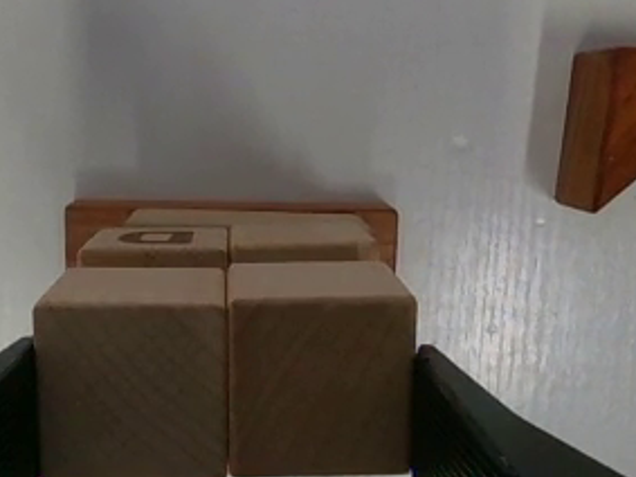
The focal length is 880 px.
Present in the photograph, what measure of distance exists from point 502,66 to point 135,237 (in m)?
0.12

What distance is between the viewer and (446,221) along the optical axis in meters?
0.26

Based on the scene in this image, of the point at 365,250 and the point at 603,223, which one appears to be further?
the point at 603,223

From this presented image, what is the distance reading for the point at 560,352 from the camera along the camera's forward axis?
0.27m

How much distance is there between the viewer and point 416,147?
25.1 cm

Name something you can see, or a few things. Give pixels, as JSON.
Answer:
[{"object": "reddish slab", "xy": [97, 223]}]

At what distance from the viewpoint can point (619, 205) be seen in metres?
0.26

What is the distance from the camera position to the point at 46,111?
0.24 meters

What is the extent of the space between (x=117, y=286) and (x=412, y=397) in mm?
52

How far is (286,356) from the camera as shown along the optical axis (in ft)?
0.46

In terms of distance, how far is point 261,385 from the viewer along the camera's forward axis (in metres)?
0.14

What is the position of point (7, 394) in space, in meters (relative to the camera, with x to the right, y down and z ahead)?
(-0.043, 0.022, 0.120)

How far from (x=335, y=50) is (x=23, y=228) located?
0.10m

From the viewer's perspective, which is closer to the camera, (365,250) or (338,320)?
(338,320)

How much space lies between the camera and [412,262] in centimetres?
25.6

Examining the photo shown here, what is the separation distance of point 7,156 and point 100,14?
47mm

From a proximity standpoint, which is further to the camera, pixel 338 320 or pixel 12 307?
pixel 12 307

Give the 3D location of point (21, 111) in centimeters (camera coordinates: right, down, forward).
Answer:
(-8.2, -3.5, 23.9)
